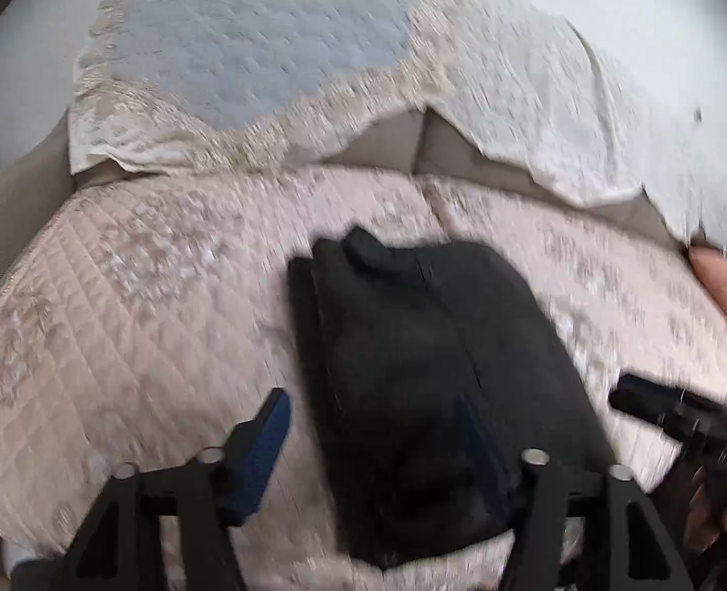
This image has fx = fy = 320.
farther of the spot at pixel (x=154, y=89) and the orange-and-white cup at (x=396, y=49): orange-and-white cup not visible
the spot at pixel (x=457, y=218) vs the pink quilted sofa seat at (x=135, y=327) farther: the spot at pixel (x=457, y=218)
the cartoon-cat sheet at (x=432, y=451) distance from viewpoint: not in the image
